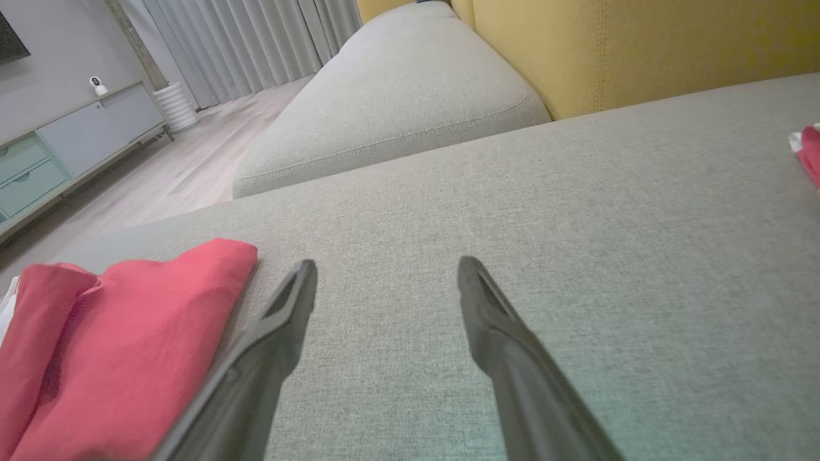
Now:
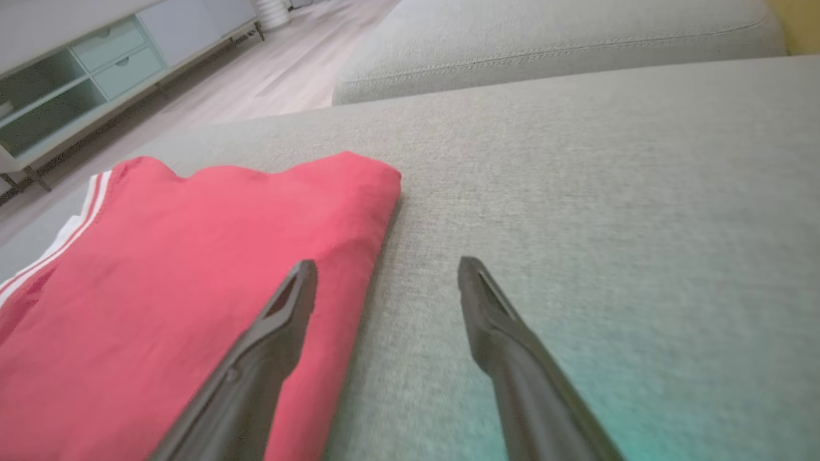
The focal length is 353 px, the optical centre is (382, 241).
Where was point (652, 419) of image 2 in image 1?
[367, 348]
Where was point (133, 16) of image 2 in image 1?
[33, 132]
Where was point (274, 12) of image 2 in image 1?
[181, 115]
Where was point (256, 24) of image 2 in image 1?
[164, 127]
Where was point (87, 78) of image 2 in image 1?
out of view
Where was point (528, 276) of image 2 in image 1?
[323, 293]
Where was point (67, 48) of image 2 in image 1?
out of view
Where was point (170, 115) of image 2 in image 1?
[77, 224]
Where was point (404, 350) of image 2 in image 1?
hidden
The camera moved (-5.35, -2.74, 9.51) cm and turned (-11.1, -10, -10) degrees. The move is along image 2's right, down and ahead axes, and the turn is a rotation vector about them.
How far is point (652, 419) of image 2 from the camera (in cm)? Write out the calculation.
In image 1: (367, 348)
Lens distortion: small
Without the rotation = (367, 348) rotated by (11.1, 10, 10) degrees = (416, 278)
Parallax in x = 416 − 652 = -236 px
Pixels from centre = 416 − 382 = 34 px
Depth = (focal length × move right − pixels from centre × move ahead) ÷ parallax = (353 × (-5.35) − 34 × 9.51) ÷ (-236) = (-1888.55 − 323.34) ÷ (-236) = -2211.89 ÷ (-236) = 9.4 cm
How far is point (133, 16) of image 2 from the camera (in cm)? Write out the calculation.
In image 1: (33, 132)
Lens distortion: too large to triangulate
Depth by eye ≈ 192.1 cm
